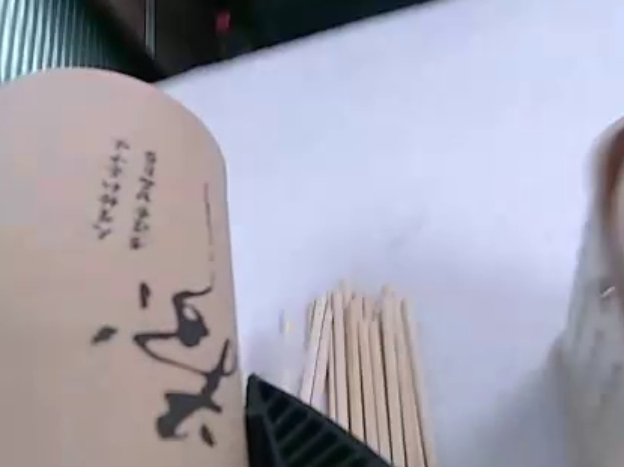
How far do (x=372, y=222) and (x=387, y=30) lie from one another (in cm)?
10.7

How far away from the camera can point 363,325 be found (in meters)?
0.32

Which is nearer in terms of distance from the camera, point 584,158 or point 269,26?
point 584,158

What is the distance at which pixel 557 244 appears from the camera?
0.32 metres

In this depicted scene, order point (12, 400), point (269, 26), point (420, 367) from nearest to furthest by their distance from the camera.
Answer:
point (12, 400), point (420, 367), point (269, 26)

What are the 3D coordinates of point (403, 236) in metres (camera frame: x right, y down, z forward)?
(0.044, 0.002, 0.330)

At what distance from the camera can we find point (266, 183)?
353 millimetres

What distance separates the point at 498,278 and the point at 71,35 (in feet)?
2.28

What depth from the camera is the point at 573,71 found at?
0.34 m

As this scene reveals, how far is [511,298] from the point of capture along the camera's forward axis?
31.1 centimetres

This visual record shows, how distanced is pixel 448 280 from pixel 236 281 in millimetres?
102

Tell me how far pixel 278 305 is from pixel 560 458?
0.14m

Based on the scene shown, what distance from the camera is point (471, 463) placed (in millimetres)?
289

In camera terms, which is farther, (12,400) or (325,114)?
(325,114)

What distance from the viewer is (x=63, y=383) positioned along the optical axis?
11.2 cm

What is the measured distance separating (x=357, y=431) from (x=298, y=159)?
13.9 centimetres

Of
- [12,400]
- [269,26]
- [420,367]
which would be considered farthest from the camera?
[269,26]

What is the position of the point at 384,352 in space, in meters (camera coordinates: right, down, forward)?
(0.033, 0.055, 0.316)

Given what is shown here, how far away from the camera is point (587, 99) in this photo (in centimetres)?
33.5

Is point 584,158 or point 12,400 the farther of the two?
point 584,158

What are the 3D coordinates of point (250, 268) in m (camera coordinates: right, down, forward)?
(-0.031, 0.017, 0.339)

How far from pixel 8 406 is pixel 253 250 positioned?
0.24 meters

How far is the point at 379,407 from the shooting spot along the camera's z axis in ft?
1.00
